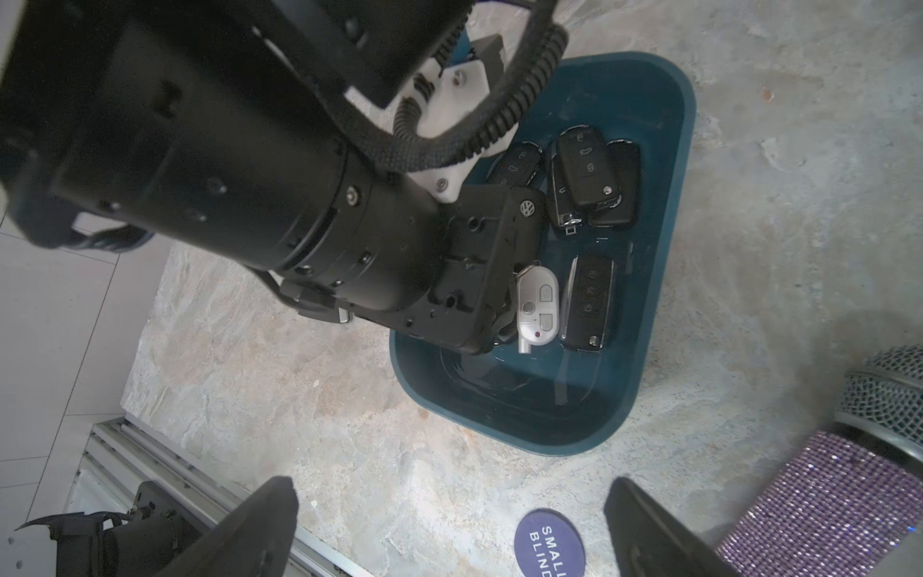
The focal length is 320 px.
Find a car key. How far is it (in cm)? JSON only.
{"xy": [588, 291], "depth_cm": 23.4}
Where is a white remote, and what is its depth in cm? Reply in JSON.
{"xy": [536, 285], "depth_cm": 24.3}
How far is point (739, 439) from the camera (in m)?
0.200
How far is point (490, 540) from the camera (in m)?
0.250
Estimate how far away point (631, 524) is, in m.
0.081
